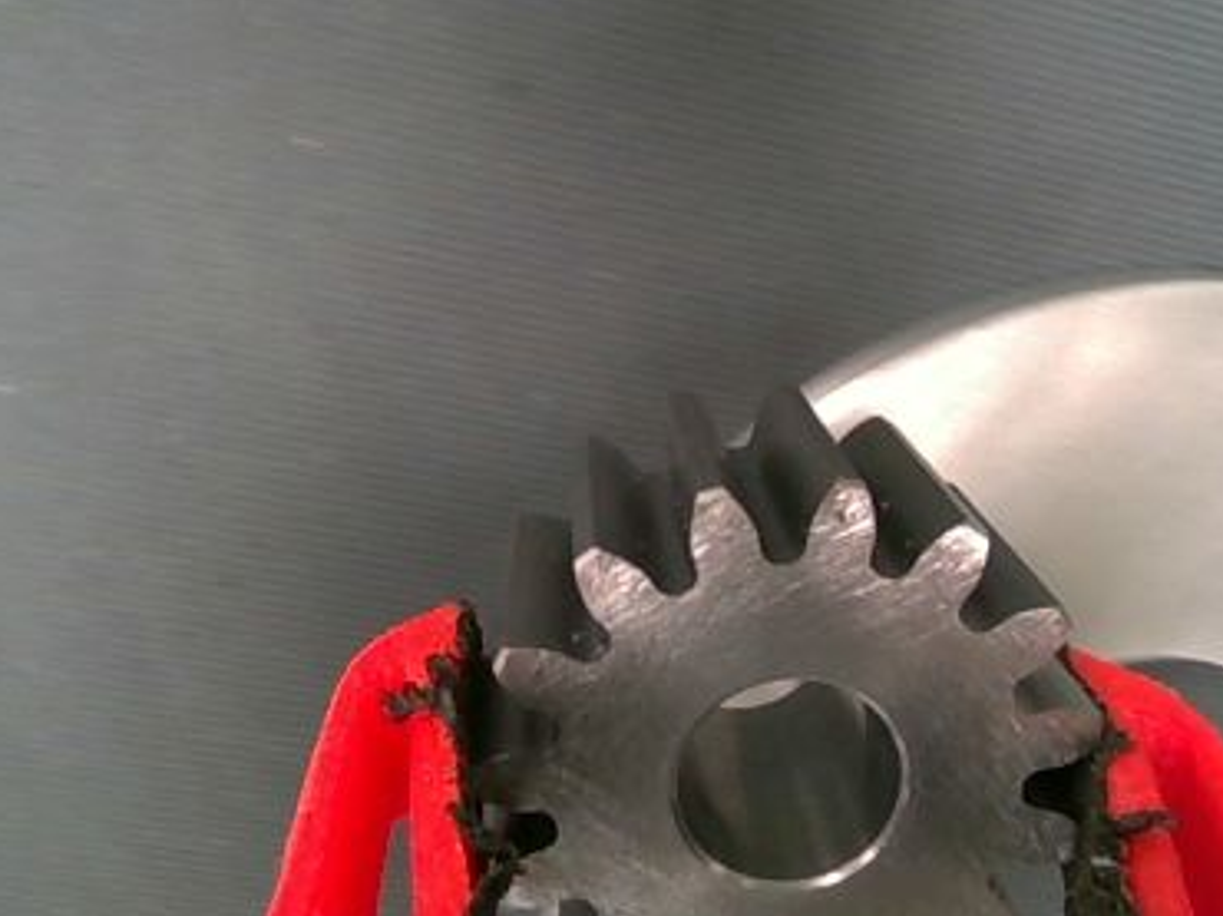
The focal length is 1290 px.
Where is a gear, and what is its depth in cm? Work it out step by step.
Location: (758, 606)
Endpoints: (507, 698), (1090, 742)
Size in pixels = √((1090 − 507)² + (742 − 698)²) = 585 px
Physical size ≈ 3.8 cm
Depth = focal length × physical size / size in pixels = 1290 × 3.8 / 585 = 8.4 cm
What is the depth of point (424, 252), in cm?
12.9
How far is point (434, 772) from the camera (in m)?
0.08
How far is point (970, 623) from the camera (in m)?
0.08
